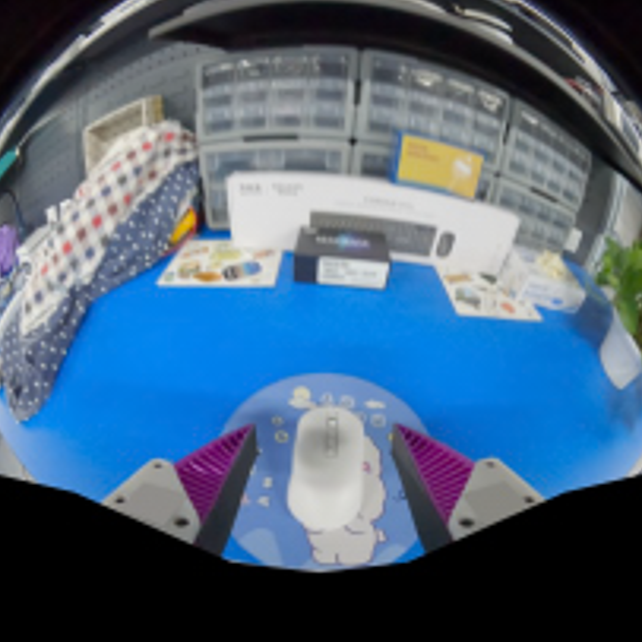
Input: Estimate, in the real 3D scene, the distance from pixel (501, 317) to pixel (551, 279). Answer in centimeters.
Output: About 16 cm apart.
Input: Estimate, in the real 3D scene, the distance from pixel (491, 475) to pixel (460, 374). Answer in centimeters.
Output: About 26 cm apart.
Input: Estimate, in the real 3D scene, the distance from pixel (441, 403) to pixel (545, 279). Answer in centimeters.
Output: About 35 cm apart.
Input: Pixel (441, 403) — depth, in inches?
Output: About 11 in.
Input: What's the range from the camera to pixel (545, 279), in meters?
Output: 0.39 m.
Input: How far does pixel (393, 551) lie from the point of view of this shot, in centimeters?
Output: 17 cm.
